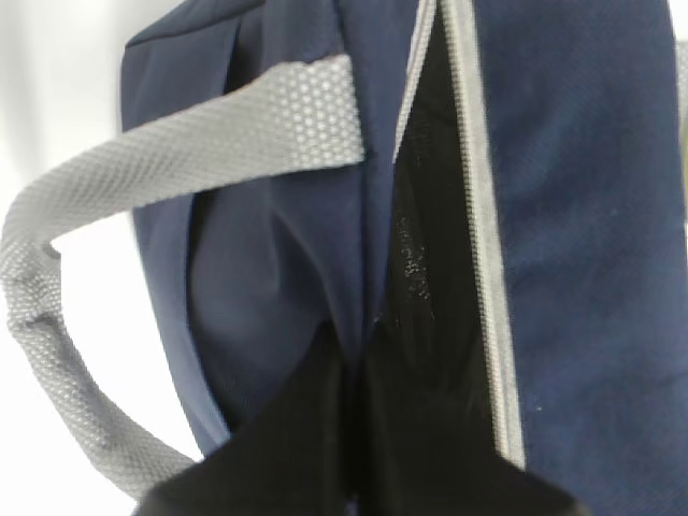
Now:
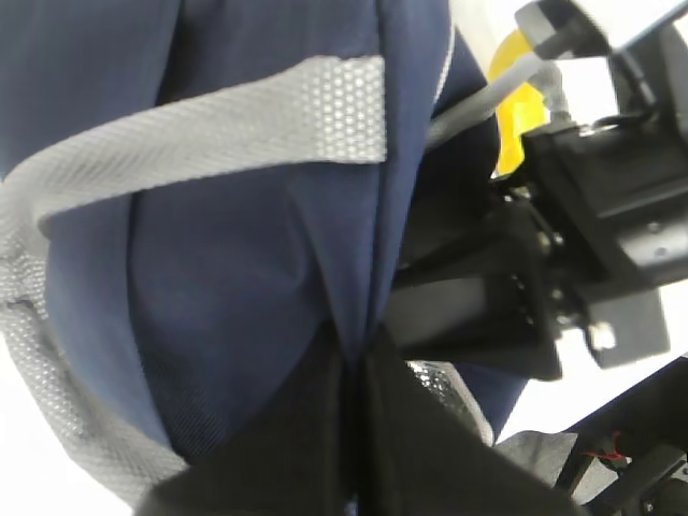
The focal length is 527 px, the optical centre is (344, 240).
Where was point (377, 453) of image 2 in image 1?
on the gripper
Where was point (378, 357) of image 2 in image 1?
on the gripper
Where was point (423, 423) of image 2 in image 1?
on the gripper
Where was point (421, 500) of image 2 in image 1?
on the gripper
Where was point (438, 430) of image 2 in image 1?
on the gripper
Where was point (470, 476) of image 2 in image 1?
on the gripper
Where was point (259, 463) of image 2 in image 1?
on the gripper
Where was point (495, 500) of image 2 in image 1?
on the gripper
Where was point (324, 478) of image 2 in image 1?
on the gripper
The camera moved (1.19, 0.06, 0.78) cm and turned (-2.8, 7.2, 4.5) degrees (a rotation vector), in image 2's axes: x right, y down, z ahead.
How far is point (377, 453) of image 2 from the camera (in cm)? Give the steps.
In image 1: it moves with the camera, so can't triangulate
Depth ~ 7.1 cm
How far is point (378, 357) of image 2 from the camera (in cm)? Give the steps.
In image 1: it moves with the camera, so can't triangulate
Depth ~ 9.9 cm
